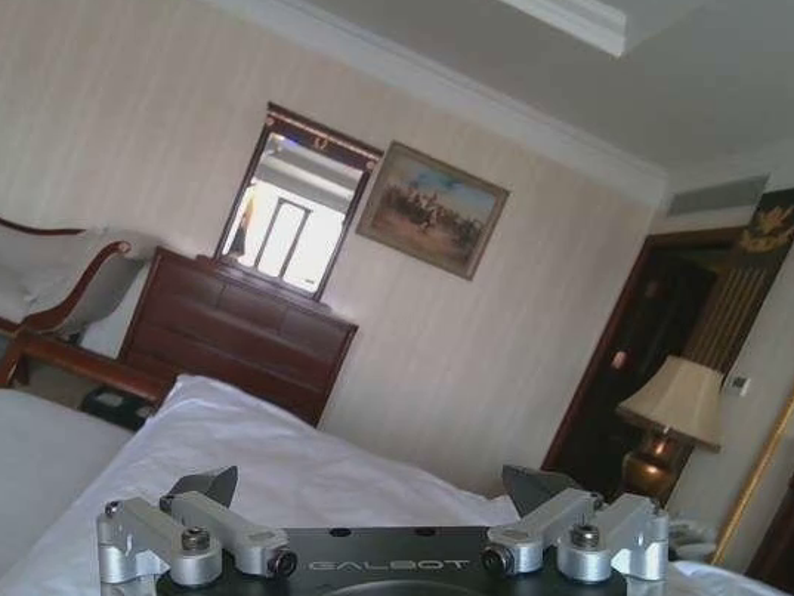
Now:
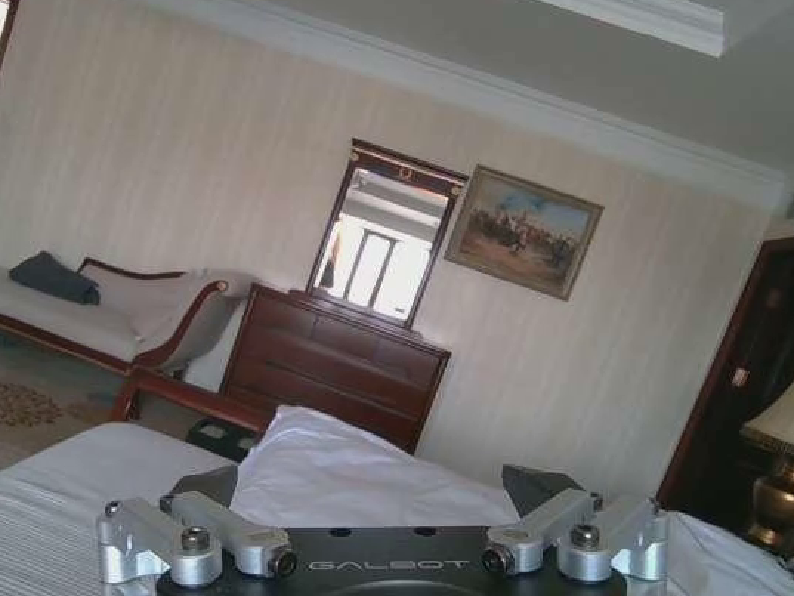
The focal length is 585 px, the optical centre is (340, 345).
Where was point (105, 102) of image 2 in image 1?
out of view
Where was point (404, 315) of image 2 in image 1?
[313, 287]
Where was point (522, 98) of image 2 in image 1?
[439, 77]
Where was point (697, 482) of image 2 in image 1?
[575, 456]
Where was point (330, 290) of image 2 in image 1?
[240, 258]
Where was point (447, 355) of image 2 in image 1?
[354, 329]
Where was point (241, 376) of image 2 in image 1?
[142, 343]
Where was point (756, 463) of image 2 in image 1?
[625, 438]
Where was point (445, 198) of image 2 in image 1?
[359, 172]
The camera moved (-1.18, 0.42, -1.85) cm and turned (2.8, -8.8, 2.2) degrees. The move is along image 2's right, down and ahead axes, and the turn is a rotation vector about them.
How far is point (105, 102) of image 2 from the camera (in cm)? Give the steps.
In image 1: out of view, so can't triangulate
Depth ≈ 365.4 cm
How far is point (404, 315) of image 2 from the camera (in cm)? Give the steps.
In image 1: (313, 287)
Lens distortion: small
With the camera's turn undone = (313, 287) rotated by (-2.8, 8.8, -2.2) degrees = (401, 315)
Parallax in x = 401 - 404 = -3 px, too small to triangulate
Depth ≈ 360.5 cm
